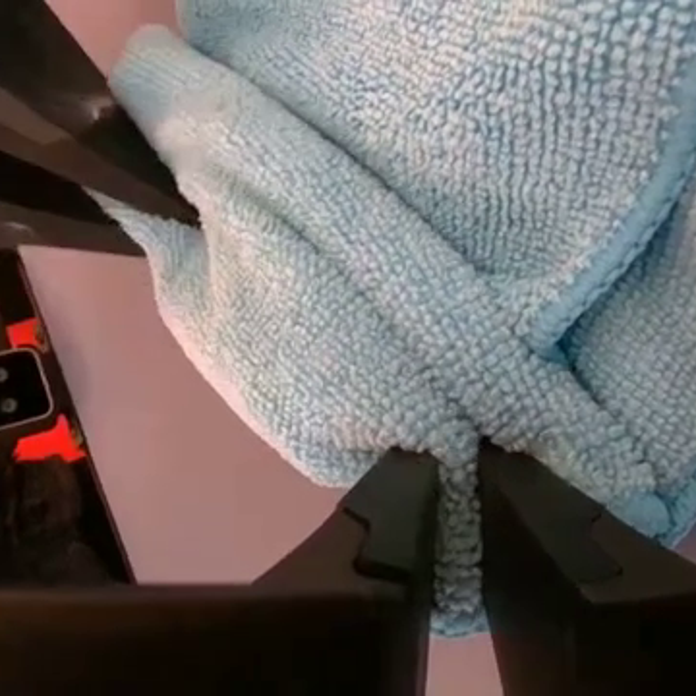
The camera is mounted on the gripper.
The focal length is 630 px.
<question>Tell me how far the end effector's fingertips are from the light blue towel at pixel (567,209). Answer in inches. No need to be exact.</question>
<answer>roughly 2 inches</answer>
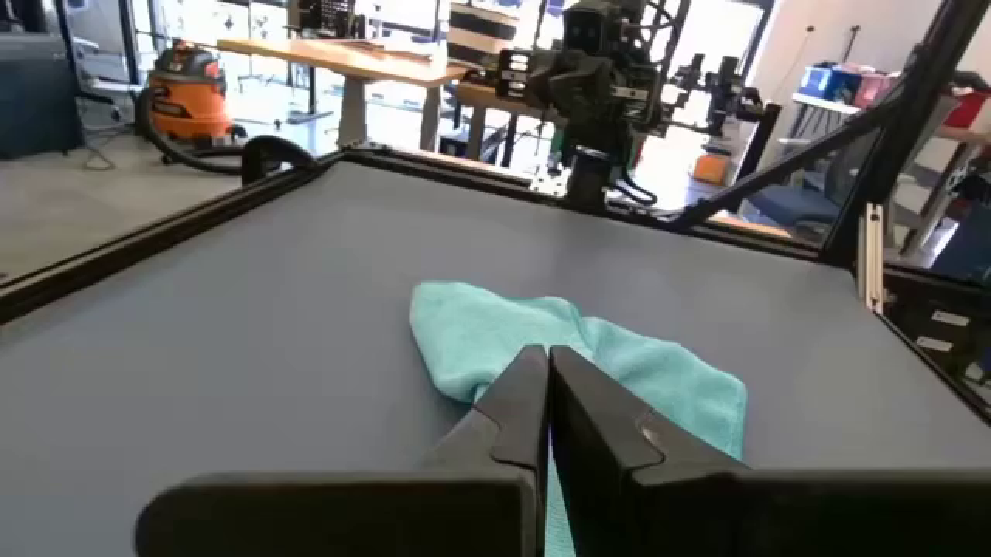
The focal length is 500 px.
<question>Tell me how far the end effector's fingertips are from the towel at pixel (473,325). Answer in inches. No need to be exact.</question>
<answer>roughly 10 inches</answer>
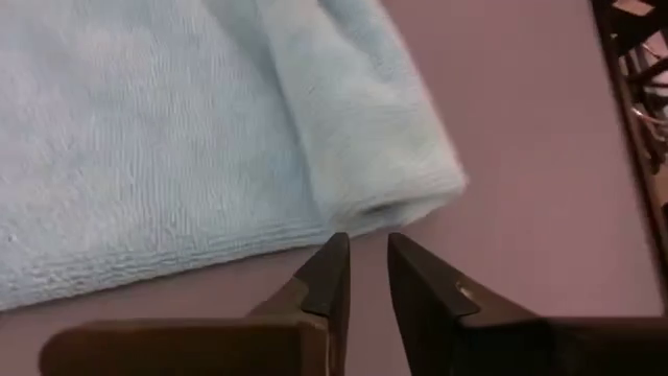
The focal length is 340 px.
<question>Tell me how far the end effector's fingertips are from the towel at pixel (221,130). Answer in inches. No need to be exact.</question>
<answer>roughly 3 inches</answer>
